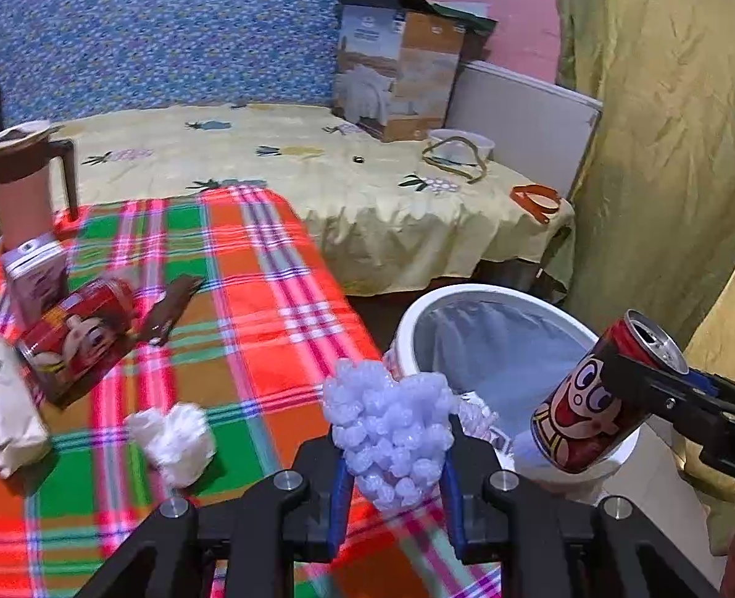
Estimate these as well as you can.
distance from the plaid tablecloth at 254,278 to the crumpled tissue at 173,435 (cm) = 19
the surface at 561,143 to the surface at 471,51 dist (cm) = 58
farther item, the plaid tablecloth at 254,278 vs the surface at 561,143 = surface at 561,143
the crumpled tissue at 173,435 z-depth (cm) = 17
